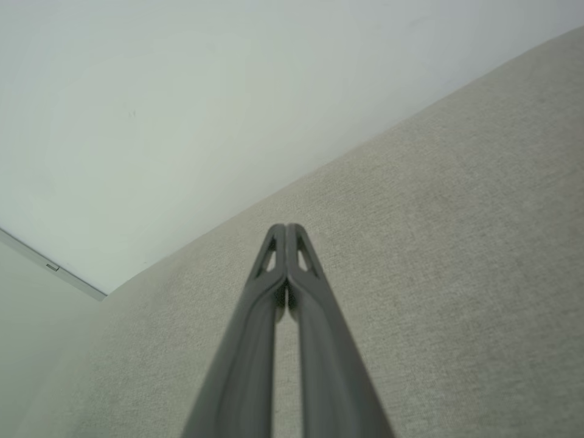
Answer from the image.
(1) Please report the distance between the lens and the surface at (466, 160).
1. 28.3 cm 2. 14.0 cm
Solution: 1.
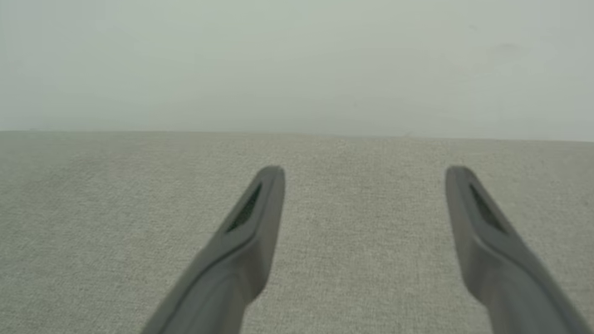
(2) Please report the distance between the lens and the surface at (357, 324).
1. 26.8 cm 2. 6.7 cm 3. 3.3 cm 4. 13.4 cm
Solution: 1.
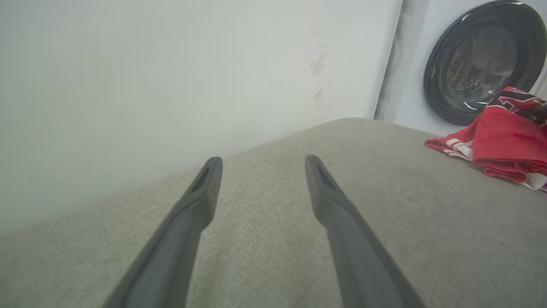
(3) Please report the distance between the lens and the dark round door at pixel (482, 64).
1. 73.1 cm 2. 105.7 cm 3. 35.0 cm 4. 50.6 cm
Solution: 1.
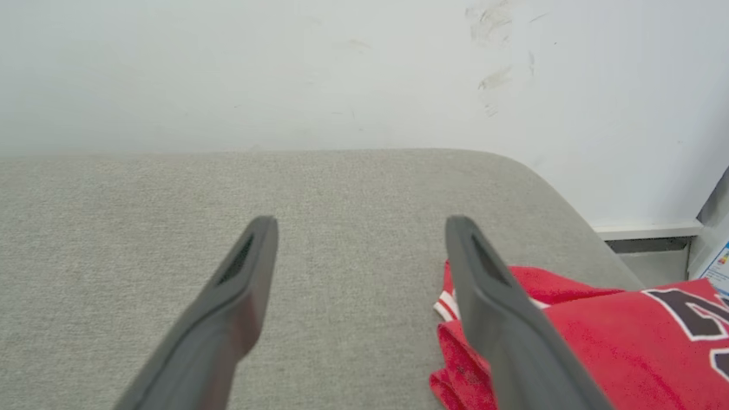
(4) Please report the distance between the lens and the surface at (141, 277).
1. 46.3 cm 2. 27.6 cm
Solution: 2.
